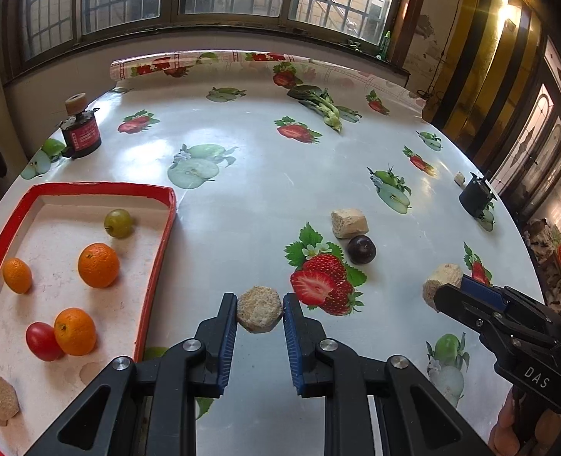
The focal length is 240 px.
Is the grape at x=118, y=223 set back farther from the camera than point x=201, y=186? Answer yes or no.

No.

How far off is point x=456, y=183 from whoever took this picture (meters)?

0.415 m.

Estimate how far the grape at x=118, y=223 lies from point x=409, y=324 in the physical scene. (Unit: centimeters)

28.2 cm.

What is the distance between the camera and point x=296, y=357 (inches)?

3.0 in.

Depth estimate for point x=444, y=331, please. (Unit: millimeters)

191 mm.

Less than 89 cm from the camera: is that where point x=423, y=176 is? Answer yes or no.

Yes.

